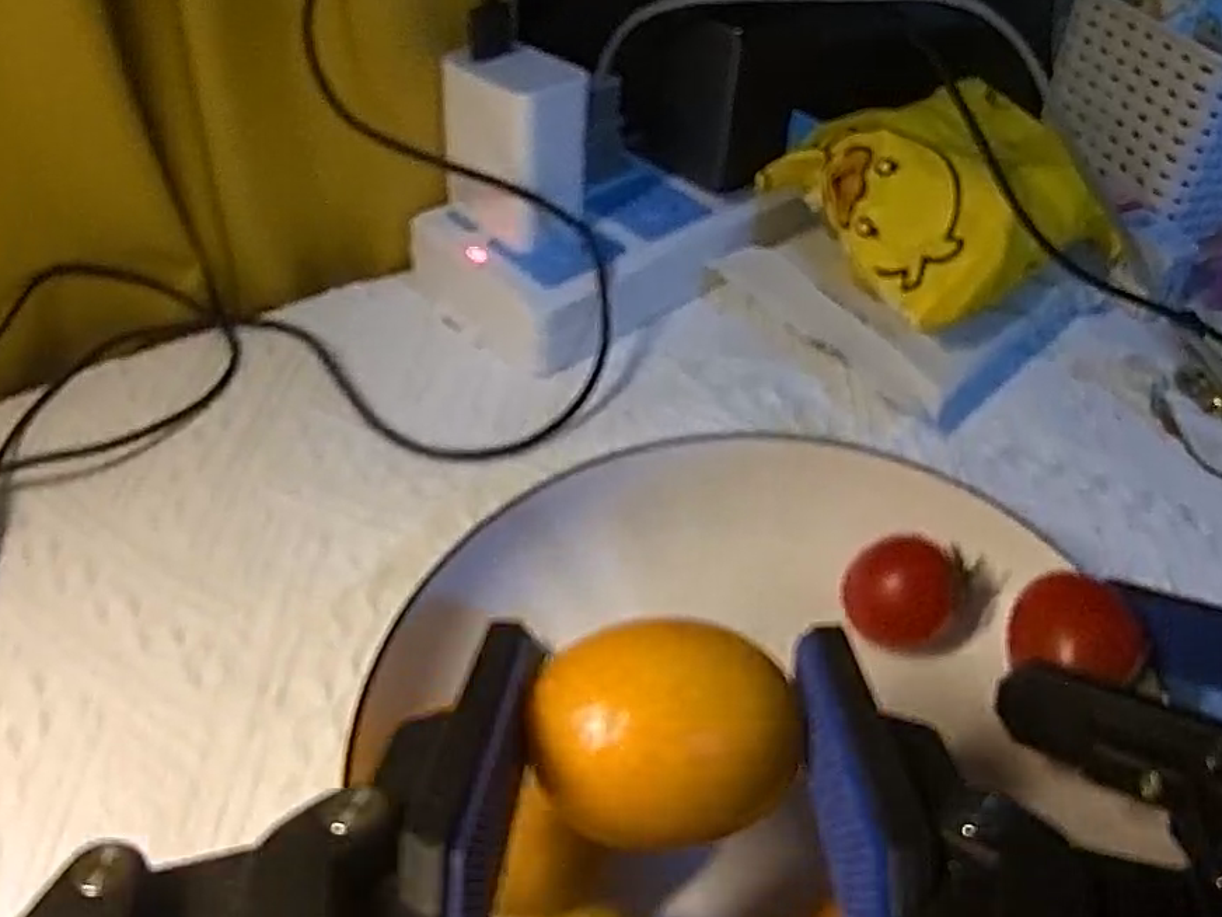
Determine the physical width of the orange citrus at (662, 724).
34 millimetres
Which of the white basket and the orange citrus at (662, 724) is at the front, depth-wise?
the orange citrus
